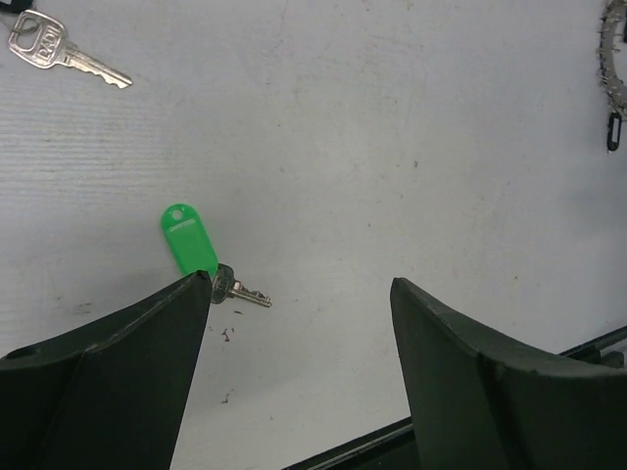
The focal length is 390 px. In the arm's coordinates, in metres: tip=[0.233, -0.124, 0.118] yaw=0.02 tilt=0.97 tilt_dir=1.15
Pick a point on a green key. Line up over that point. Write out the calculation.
Green key: at (189, 240)
Where the gripper would land: (216, 260)
Gap right in the picture ≈ -0.016 m
Gap up in the picture ≈ 0.012 m
Picture right, in the arm's axes = (cos(yaw), sin(yaw)) = (cos(0.02), sin(0.02)) = (1.000, 0.020)
Picture up, in the arm's axes = (-sin(yaw), cos(yaw)) = (-0.020, 1.000)
Move = gap right × picture right + gap up × picture up = -0.016 × (1.000, 0.020) + 0.012 × (-0.020, 1.000) = (-0.016, 0.012) m
New position = tip + move = (0.233, -0.124) + (-0.016, 0.012) = (0.217, -0.112) m
Distance to move = √((-0.016)² + 0.012²) = 0.02000 m
Lined up already (within 0.02 m)? 0.02000 ≥ 0.02, so no
